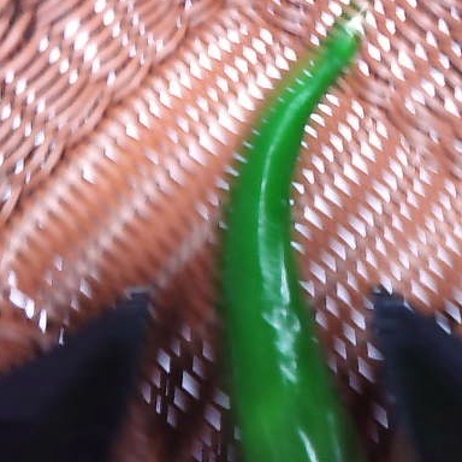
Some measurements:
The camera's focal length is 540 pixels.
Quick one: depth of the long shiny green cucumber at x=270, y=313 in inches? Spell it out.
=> six inches
